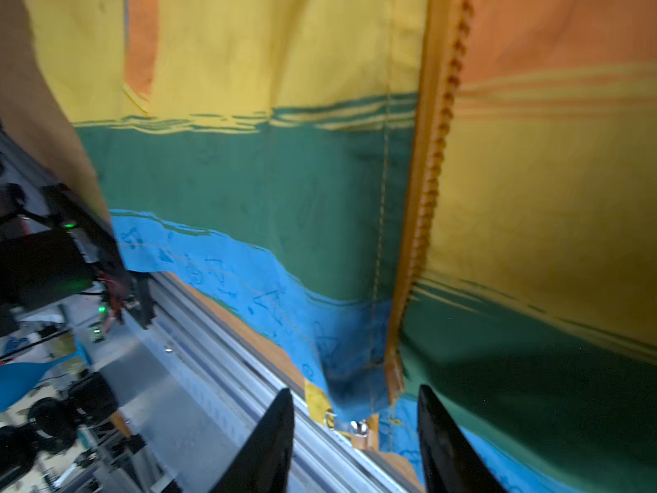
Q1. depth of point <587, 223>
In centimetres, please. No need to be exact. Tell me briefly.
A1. Close to 6 centimetres.

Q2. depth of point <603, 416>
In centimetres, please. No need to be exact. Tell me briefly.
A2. Close to 7 centimetres.

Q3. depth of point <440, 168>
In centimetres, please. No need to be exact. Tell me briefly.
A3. Close to 7 centimetres.

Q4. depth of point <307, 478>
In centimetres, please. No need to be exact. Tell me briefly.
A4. Close to 19 centimetres.

